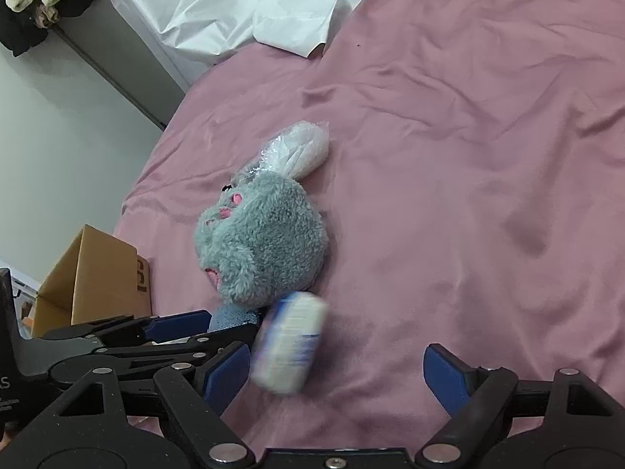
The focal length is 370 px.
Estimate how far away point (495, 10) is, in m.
0.288
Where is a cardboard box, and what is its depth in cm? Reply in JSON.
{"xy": [100, 279], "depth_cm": 31.6}
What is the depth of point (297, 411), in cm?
20.0
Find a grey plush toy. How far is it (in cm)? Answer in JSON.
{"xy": [262, 241], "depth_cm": 21.0}
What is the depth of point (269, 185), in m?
0.227
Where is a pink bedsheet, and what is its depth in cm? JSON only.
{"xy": [514, 190], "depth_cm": 16.9}
